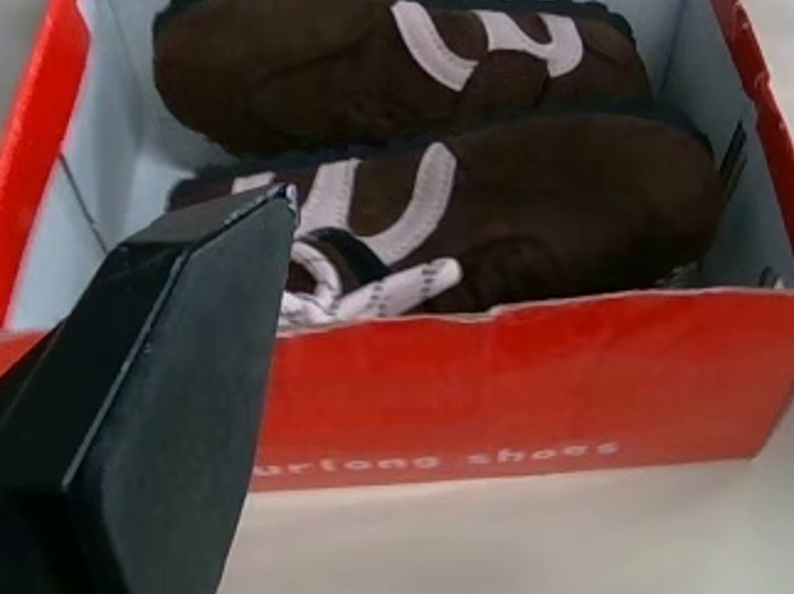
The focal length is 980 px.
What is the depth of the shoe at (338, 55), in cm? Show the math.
Actual size ≈ 14.7 cm
Opposite edges: (156, 76), (624, 23)
Size in pixels = sqrt((624 - 156)^2 + (76 - 23)^2) = 471 px
Distance = focal length * actual size / size in pixels = 980 * 14.7 / 471 = 30.6 cm
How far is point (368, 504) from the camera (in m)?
0.265
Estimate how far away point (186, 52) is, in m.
0.289
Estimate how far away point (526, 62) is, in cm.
30.0
